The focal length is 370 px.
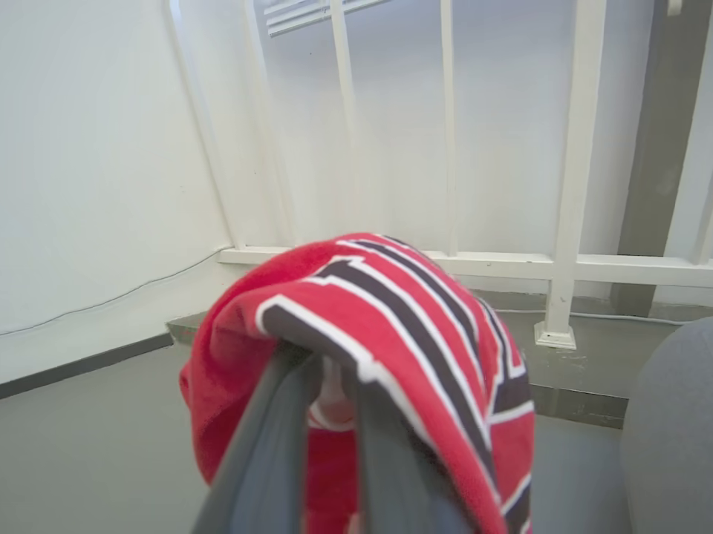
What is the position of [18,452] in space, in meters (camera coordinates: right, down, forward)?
(-0.766, 0.424, 0.730)

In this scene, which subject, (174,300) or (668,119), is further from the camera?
(174,300)

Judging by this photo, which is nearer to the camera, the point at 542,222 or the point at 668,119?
the point at 668,119

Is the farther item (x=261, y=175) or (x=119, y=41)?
(x=261, y=175)

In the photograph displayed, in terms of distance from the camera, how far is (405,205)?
3.401ft

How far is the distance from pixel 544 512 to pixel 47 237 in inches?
45.30

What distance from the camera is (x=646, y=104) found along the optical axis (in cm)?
73.8

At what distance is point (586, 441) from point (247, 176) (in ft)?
3.087

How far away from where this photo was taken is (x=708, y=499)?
0.978 feet

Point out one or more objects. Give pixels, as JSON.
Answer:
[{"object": "jersey", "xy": [393, 311]}]

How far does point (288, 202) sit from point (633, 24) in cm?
77.7

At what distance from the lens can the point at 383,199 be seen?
1.049 metres

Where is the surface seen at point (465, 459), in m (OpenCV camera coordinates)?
(0.019, 0.033, 0.065)

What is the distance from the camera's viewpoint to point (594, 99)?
1.941 feet

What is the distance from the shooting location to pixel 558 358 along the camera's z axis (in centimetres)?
74.3

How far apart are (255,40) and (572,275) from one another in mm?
805

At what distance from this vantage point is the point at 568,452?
63.9cm

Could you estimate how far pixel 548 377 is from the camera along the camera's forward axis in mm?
704
